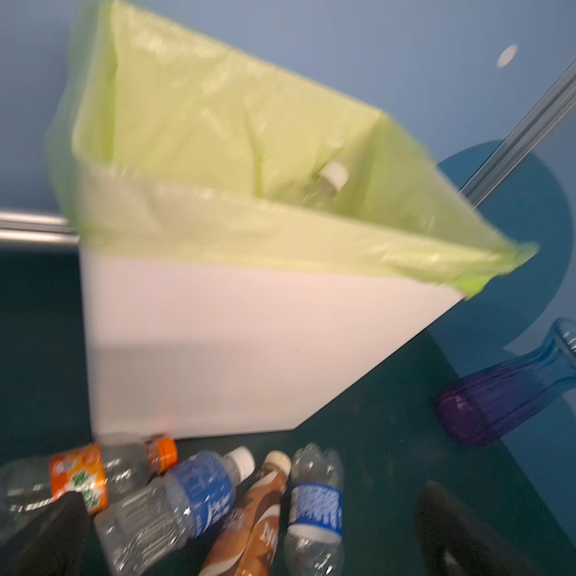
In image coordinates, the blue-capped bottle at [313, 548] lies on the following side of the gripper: right.
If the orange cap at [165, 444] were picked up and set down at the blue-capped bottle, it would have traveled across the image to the right.
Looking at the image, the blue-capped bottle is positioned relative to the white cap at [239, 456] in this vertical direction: down.
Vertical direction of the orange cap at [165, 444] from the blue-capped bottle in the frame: up
